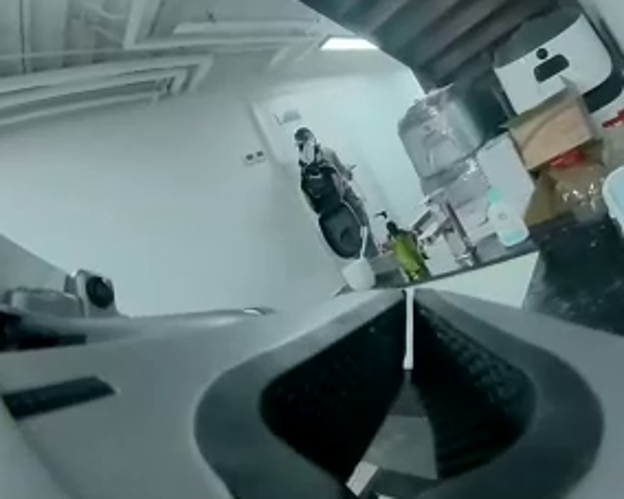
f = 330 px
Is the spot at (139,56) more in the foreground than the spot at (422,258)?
No
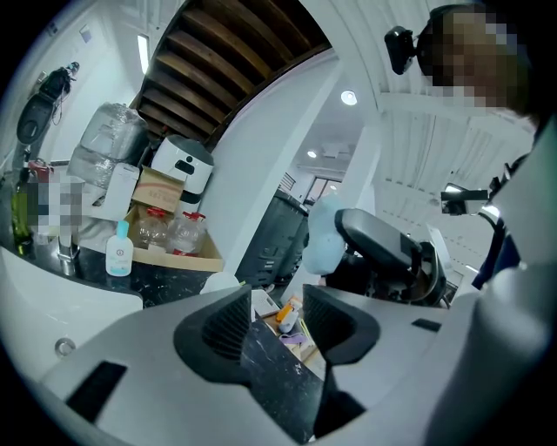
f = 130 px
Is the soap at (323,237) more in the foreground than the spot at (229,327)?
No
